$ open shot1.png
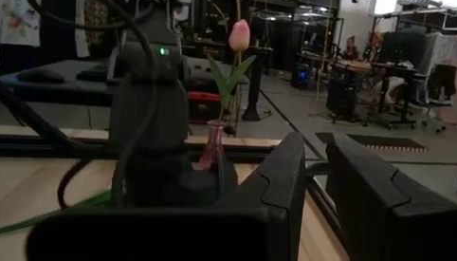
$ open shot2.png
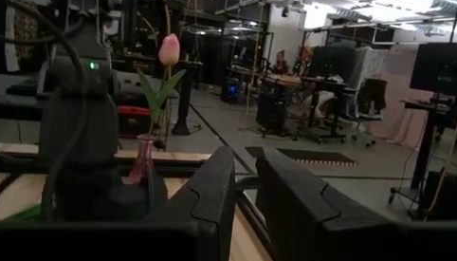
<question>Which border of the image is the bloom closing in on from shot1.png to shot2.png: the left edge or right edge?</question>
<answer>left edge</answer>
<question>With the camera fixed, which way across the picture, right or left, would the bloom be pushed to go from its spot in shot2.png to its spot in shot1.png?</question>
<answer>right</answer>
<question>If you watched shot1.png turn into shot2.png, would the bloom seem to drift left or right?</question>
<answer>left</answer>
